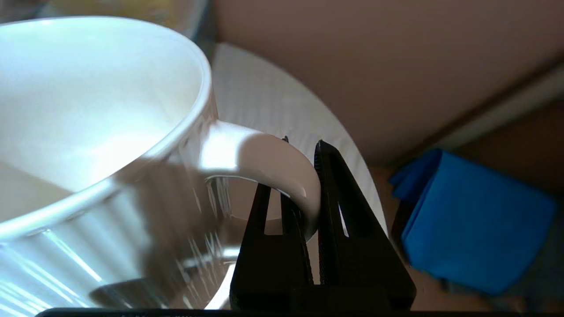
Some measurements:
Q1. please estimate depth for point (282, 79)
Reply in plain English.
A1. From the viewpoint of this photo, point (282, 79) is 16.4 in away.

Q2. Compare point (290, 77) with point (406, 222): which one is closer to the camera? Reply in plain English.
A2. Point (290, 77) and point (406, 222) differ in depth, and the closer of them is point (290, 77).

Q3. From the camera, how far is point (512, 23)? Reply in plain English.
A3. The scene depth at point (512, 23) is 14.3 in.

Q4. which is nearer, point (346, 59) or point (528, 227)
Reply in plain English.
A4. Of the two, point (346, 59) and point (528, 227), the one nearest the camera is point (346, 59).

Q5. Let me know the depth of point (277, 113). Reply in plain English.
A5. The distance from the camera to point (277, 113) is 15.5 in.

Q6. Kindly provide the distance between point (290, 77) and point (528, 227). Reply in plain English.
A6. The 3D distance between point (290, 77) and point (528, 227) comes to 23.3 in.

